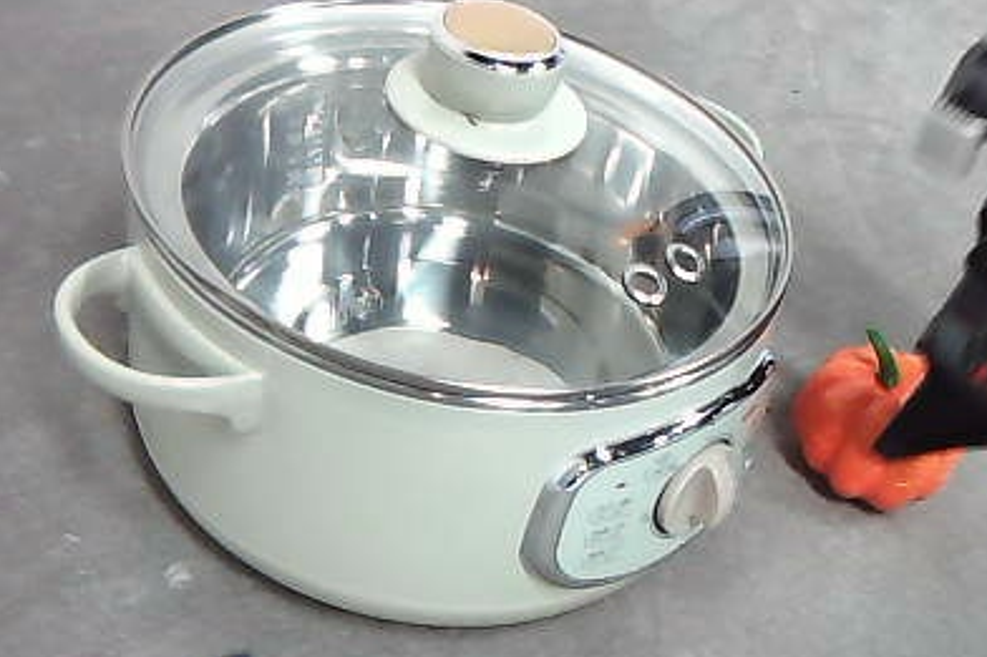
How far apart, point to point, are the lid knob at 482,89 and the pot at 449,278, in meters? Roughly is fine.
Looks like 0.17 meters.
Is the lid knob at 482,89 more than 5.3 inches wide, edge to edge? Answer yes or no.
no
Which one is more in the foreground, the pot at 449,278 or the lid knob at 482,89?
The nearer one is the lid knob.
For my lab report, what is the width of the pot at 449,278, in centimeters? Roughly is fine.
Around 23 centimeters across.
